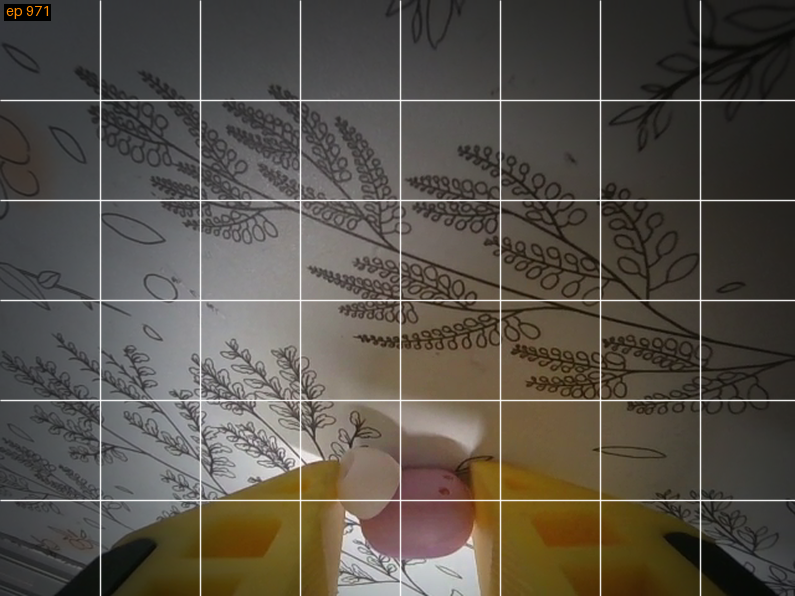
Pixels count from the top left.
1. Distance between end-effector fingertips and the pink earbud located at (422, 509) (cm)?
around 0.8 cm
